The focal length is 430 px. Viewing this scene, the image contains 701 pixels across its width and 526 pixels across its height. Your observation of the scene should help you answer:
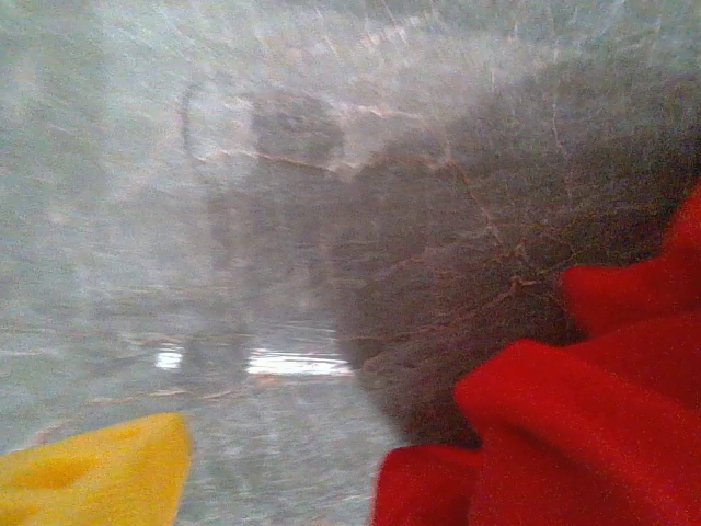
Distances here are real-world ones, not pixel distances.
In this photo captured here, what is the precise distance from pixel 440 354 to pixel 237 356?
9.4 centimetres

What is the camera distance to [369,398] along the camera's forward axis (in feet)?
0.677

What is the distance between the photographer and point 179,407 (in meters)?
0.195

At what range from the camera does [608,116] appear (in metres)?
0.179

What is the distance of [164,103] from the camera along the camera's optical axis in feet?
0.515

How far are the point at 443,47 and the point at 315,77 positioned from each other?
5.0 cm

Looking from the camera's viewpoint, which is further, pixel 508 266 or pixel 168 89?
pixel 508 266

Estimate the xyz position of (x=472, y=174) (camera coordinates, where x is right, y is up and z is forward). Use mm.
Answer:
(53, 37, 180)

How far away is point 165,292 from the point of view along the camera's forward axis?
17.8cm

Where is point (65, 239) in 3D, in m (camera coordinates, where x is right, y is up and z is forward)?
(-0.110, 0.010, 0.167)

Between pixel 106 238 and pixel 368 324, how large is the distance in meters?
0.114

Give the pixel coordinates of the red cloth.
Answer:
[570,437]

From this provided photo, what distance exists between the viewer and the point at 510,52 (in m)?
0.167

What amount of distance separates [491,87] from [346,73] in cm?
5.8

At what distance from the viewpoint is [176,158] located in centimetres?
16.3

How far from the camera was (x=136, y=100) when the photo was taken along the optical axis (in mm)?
156

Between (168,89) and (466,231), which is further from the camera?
(466,231)
